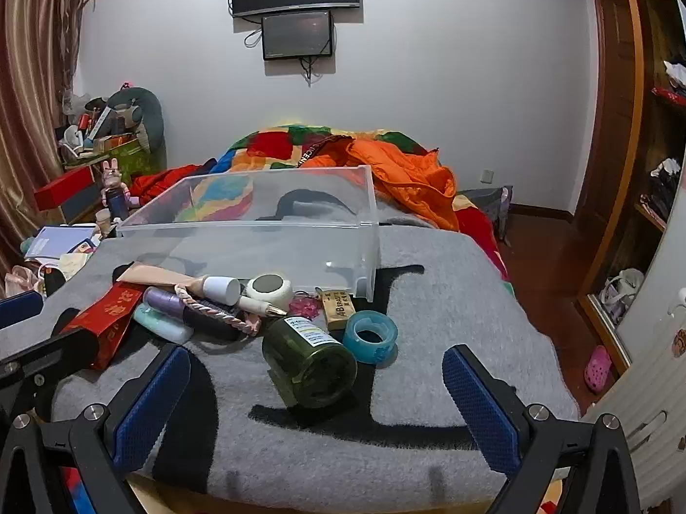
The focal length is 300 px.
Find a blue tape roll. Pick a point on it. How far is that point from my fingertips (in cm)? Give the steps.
Where the fingertips would meet: pixel (316, 346), depth ≈ 12.9 cm
Blue tape roll: pixel (371, 333), depth ≈ 23.2 cm
Ahead = object depth - fingertip depth = 23.2 - 12.9 = 10.3 cm
Right of the fingertips ≈ 4.5 cm
Down from the fingertips ≈ 1.9 cm
Straight-line distance = √(ahead² + right² + down²) = √(10.3² + 4.5² + 1.9²) = 11.4 cm
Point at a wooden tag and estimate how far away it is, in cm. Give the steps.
Position in the image: (337, 306)
Edge pixels: (323, 312), (352, 303)
Size in the image = √((352 - 323)² + (312 - 303)²) = 30 px
True size ≈ 2.6 cm
Depth = focal length × true size / size in the image = 300 × 2.6 / 30 = 26.0 cm
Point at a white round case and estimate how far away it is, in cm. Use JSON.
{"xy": [269, 289], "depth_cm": 25.2}
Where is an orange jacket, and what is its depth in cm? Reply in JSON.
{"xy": [398, 174], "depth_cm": 56.9}
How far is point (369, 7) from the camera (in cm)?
123.3
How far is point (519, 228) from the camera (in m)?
1.694
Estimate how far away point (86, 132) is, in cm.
148.4
